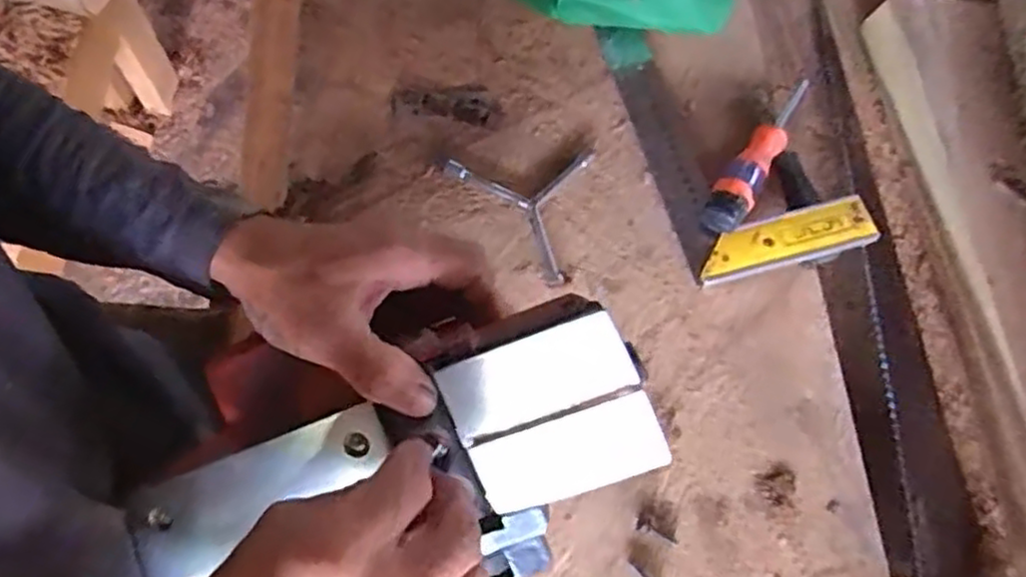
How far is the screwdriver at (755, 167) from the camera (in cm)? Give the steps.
Edges: (802, 79), (717, 236)
Real size across the view ≈ 14.4 cm
Size in pixels = √((802 - 717)² + (236 - 79)²) = 179 px
Focal length ≈ 690 px
Depth = focal length × real size / size in pixels = 690 × 14.4 / 179 = 55.5 cm
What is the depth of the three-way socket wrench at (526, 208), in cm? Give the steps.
Edges: (443, 161), (591, 161)
Real size across the view ≈ 11.7 cm
Size in pixels = 591 - 443 = 148 px
Depth = focal length × real size / size in pixels = 690 × 11.7 / 148 = 54.5 cm
